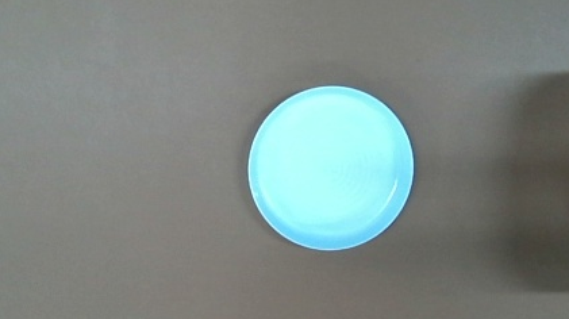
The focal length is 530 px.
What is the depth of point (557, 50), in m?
0.58
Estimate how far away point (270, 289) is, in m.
0.63
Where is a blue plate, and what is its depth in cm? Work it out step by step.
Location: (331, 157)
Edges: (249, 167), (412, 167)
Size in the image = 412 − 249 = 163 px
Real size ≈ 18.5 cm
Distance from the camera = focal length × real size / size in the image = 530 × 18.5 / 163 = 60.2 cm
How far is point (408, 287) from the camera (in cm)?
63.0
